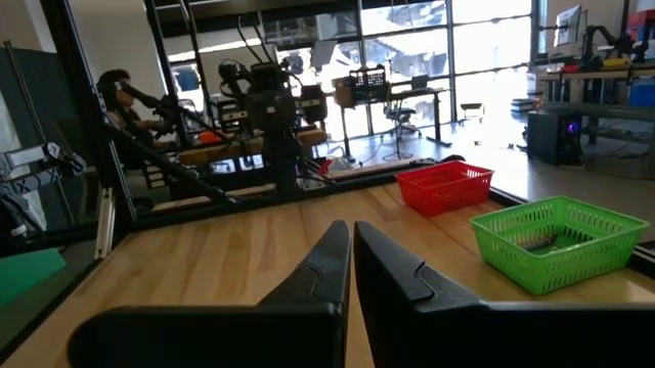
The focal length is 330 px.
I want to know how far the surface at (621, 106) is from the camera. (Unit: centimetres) About 283.7 centimetres from the camera.
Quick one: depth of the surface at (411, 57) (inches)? It's 161.1 inches away.
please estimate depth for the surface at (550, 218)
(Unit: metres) The depth is 0.462 metres.
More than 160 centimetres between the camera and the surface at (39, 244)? No.
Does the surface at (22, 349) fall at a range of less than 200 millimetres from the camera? No.
